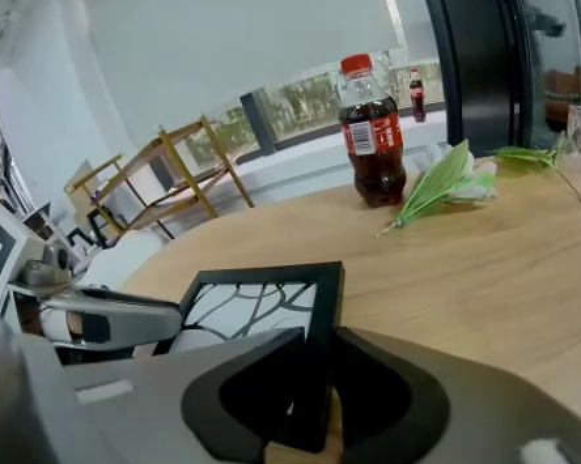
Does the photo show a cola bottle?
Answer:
Yes.
